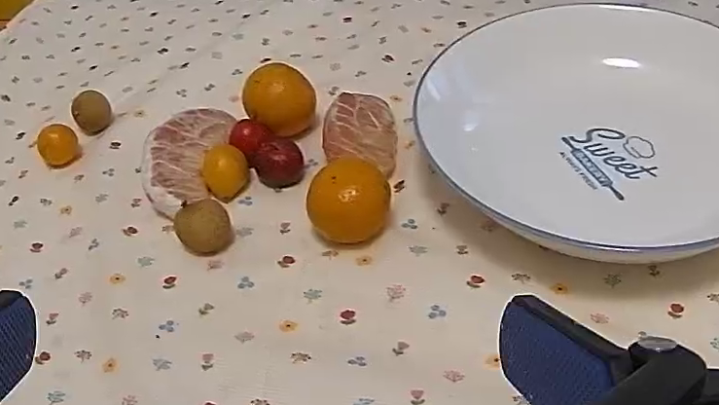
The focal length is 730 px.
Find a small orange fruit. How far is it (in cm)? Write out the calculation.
Position in the image: (348, 191)
Edge pixels: (305, 201), (390, 201)
Size in the image = 390 - 305 = 85 px
True size ≈ 3.8 cm
Distance from the camera = focal length × true size / size in the image = 730 × 3.8 / 85 = 32.6 cm
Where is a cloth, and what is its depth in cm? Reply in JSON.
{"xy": [294, 367], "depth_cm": 28.1}
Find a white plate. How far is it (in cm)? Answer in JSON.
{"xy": [624, 134], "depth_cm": 35.1}
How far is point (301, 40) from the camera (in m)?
0.51
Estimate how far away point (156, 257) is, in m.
0.35
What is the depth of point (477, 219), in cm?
33.2
